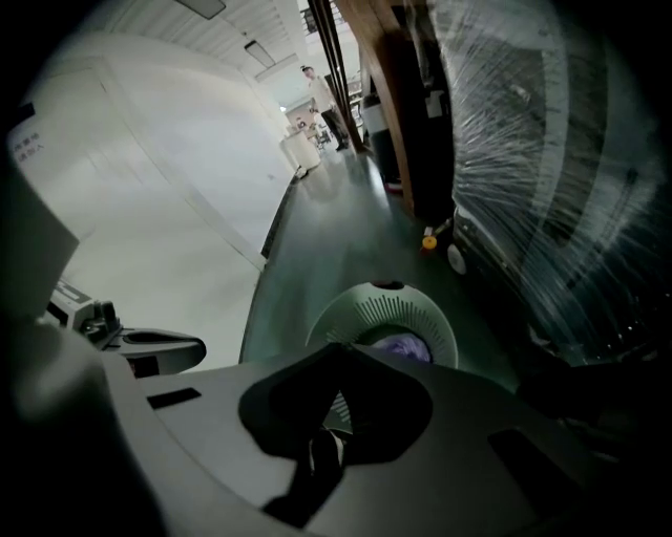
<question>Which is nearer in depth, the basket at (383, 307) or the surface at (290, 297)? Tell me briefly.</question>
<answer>The basket at (383, 307), I think.</answer>
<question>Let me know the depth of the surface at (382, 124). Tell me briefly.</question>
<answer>That's 74.9 centimeters.</answer>
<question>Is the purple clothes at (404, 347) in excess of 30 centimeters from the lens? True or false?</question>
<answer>True.</answer>
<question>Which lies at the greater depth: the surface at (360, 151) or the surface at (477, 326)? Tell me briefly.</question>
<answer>The surface at (360, 151) is further away.</answer>
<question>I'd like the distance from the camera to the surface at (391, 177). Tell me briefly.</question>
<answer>Close to 106.2 centimeters.</answer>
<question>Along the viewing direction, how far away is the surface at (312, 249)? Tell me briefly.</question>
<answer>I'd estimate 109.8 centimeters.</answer>
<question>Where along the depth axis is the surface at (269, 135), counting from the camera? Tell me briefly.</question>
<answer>It's 206.1 centimeters away.</answer>
